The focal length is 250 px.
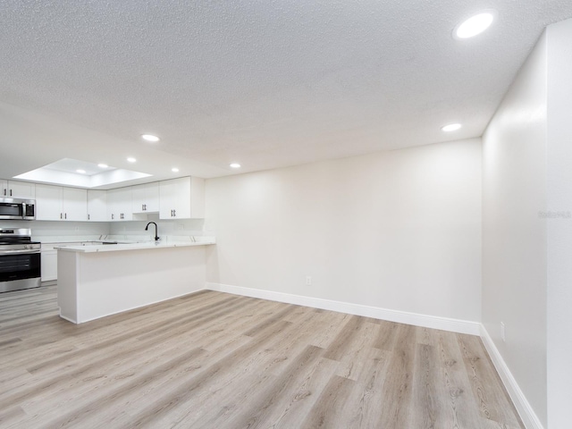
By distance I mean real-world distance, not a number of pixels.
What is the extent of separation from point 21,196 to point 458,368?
7764 millimetres

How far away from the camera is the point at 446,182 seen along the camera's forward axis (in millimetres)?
2926

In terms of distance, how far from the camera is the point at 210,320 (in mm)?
3254

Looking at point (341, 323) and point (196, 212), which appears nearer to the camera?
point (341, 323)

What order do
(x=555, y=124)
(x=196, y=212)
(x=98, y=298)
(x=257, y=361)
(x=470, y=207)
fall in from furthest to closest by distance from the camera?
(x=196, y=212), (x=98, y=298), (x=470, y=207), (x=257, y=361), (x=555, y=124)

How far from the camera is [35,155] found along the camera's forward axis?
3348mm

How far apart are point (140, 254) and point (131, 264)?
0.61ft

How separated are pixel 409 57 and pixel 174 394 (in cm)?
269

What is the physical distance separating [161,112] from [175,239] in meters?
3.76

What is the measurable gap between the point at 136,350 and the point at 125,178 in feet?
12.5

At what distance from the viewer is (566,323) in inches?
47.0

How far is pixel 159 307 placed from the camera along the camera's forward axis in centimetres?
382

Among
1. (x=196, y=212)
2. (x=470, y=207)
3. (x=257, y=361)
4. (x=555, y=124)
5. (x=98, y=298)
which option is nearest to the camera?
(x=555, y=124)

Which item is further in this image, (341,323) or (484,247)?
(341,323)

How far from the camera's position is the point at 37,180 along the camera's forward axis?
5219mm

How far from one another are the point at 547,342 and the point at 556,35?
4.97 feet

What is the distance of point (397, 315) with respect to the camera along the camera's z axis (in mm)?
3152

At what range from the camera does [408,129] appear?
2.55 meters

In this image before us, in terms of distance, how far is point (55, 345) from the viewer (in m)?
2.54

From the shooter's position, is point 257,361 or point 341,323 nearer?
point 257,361

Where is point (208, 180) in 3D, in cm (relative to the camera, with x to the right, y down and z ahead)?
(-154, -68, 502)

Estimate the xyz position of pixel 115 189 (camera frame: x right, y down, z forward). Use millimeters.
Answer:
(-4122, -595, 6113)

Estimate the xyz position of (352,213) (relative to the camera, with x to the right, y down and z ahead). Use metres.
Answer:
(0.92, -0.02, 3.48)
